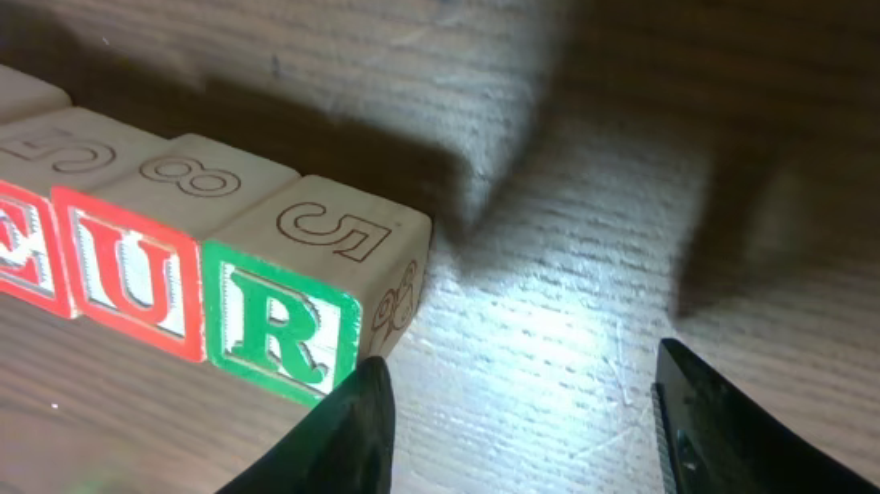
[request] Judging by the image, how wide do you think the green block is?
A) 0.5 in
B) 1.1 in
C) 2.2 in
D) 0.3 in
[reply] B)
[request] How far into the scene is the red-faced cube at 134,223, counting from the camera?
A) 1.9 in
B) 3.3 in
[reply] B)
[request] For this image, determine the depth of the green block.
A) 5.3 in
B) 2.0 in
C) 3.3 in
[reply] C)
